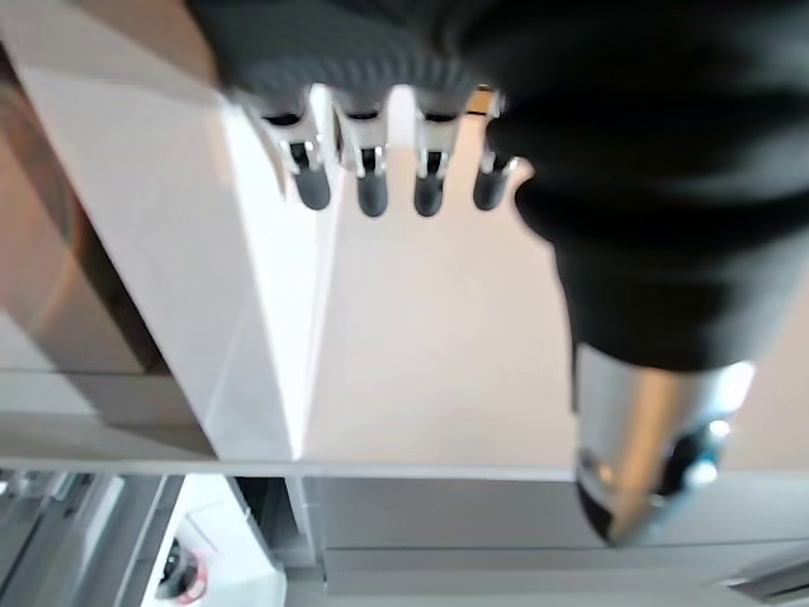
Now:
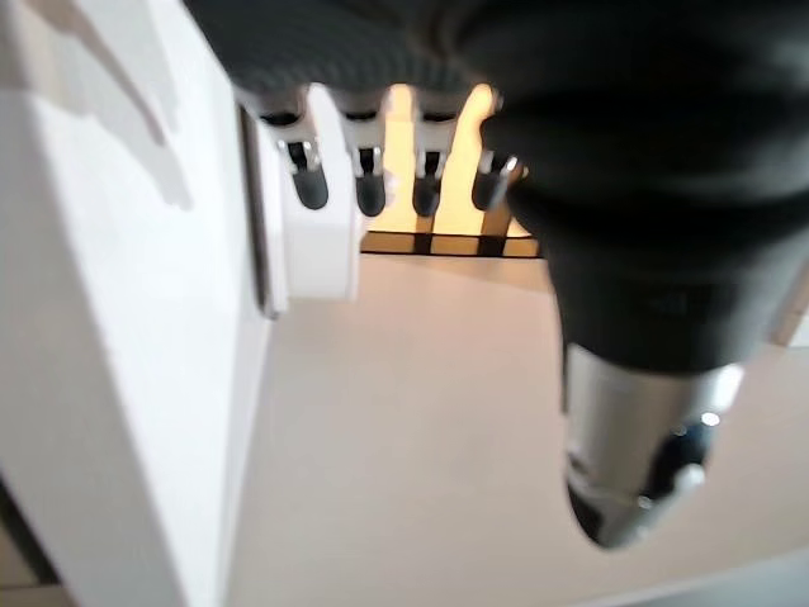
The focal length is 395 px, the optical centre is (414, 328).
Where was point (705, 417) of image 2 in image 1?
on the gripper
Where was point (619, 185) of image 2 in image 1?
on the gripper
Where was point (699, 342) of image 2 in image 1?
on the gripper
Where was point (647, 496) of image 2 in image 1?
on the gripper
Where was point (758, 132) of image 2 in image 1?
on the gripper
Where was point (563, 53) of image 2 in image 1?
on the gripper
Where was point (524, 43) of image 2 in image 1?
on the gripper
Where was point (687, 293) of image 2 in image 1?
on the gripper
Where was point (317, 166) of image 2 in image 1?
on the gripper
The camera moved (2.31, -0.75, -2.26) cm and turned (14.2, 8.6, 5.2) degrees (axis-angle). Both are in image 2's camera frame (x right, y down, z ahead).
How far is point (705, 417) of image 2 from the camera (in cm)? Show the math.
Match in image 1: it moves with the camera, so can't triangulate
Estimated depth ≈ 7.3 cm
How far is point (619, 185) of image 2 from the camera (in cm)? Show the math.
Match in image 1: it moves with the camera, so can't triangulate
Estimated depth ≈ 5.5 cm
